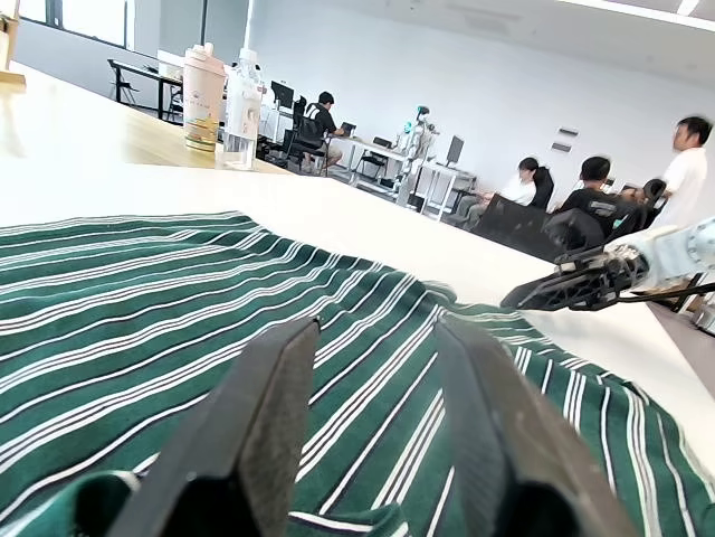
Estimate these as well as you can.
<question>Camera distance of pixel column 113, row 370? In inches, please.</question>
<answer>6.2 in</answer>
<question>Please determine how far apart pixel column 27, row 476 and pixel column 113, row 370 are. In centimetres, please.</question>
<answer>5.3 cm</answer>
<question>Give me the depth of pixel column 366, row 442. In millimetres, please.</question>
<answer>166 mm</answer>
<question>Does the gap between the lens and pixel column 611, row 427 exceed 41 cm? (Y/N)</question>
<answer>N</answer>
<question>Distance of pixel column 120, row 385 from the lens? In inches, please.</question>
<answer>6.0 in</answer>
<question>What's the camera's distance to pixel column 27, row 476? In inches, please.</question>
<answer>4.4 in</answer>
